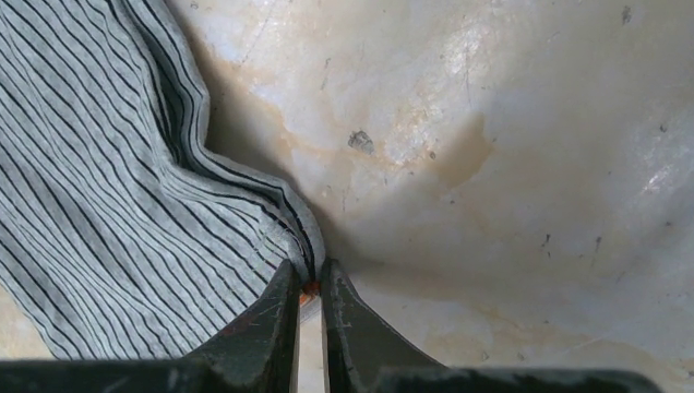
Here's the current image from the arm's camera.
Can you tell me which is farther away, the spot at pixel x=8, y=67 or the spot at pixel x=45, y=355? Tell me briefly. Answer: Farther: the spot at pixel x=45, y=355
Can you tell me which is farther away, the spot at pixel x=0, y=287 or the spot at pixel x=218, y=215? Tell me briefly. Answer: Farther: the spot at pixel x=0, y=287
Can you tell me which is farther away, the spot at pixel x=213, y=307 or the spot at pixel x=638, y=312? Tell me briefly. Answer: Farther: the spot at pixel x=213, y=307
depth of the spot at pixel x=571, y=194
Answer in inches. Tell me briefly. Answer: Around 4.7 inches.
Based on this photo, what's the distance between the spot at pixel x=218, y=215 and the spot at pixel x=571, y=194 in inches? Tell me briefly. Answer: Estimated: 4.3 inches.
Find the real distance, not the image one, between the spot at pixel x=213, y=307 and the spot at pixel x=45, y=355. Answer in inches. Tell me briefly. Answer: Straight line: 5.8 inches.
What distance separates the spot at pixel x=8, y=67 from the spot at pixel x=638, y=312 in inches? Tell me briefly. Answer: Best guess: 9.3 inches.
